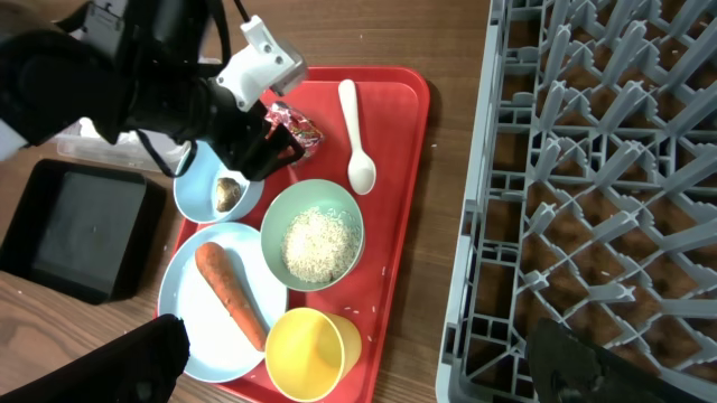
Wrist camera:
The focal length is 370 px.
Looking at this frame, how far are the fingertips from the carrot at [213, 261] in centimeters? Reply in plain English. -> The distance from the fingertips to the carrot is 37.1 centimetres.
how far in front of the tool tip is the red wrapper, along the approach
(in centimeters) Reply in plain English. -> The gripper's remaining advance to be level with the red wrapper is 36.8 centimetres.
How far must I translate sideways so my jaws align with the red wrapper in centimeters? Reply in plain English. -> The horizontal offset in the image from the tool tip to the red wrapper is 6.9 centimetres left.
